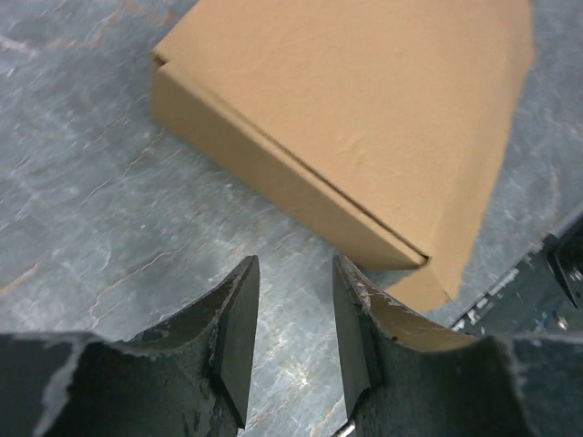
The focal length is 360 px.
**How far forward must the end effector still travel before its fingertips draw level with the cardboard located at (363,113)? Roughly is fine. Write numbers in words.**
Four inches.

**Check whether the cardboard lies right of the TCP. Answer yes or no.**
Yes.

